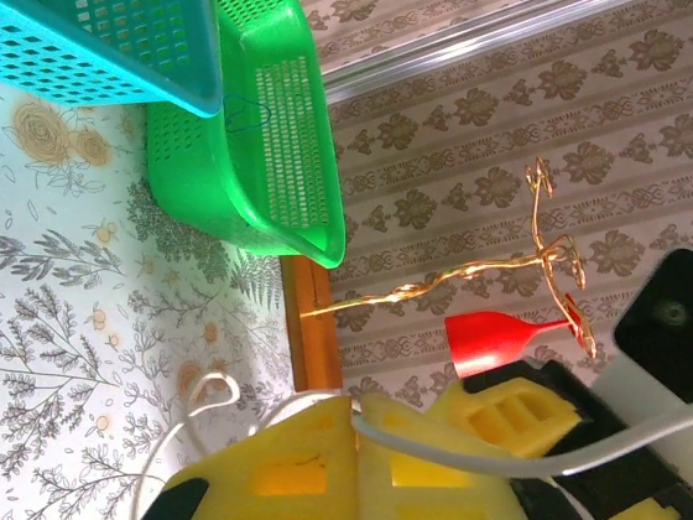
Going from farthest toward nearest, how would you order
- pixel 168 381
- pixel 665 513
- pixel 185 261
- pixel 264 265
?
pixel 264 265 → pixel 185 261 → pixel 168 381 → pixel 665 513

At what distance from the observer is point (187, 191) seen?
384 millimetres

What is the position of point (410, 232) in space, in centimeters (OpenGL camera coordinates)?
(10.4, 4.6, -78.8)

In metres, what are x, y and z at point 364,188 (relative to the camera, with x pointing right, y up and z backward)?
(0.031, 0.122, -0.824)

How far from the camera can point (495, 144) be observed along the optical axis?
2.500 feet

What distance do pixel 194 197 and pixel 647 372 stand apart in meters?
0.33

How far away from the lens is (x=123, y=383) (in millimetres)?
336

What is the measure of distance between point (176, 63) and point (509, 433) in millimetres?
323

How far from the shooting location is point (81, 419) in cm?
29.8

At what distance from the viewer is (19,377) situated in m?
0.27

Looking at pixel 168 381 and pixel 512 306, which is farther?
pixel 512 306

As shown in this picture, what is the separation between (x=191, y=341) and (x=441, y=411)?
32.6 centimetres

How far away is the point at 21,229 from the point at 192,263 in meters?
0.17

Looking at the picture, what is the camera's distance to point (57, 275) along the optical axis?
0.30m

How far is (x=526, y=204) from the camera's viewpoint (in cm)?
73.5

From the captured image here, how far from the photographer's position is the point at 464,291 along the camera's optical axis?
748 mm

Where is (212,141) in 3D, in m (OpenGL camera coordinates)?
(-0.096, 0.085, -0.344)

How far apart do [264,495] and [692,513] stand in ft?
0.43

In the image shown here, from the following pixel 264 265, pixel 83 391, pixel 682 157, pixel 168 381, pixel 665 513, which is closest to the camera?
pixel 665 513

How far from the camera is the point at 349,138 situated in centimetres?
84.6

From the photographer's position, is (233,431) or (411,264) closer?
(233,431)

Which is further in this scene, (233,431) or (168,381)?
(233,431)

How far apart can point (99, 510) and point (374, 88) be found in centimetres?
73.8
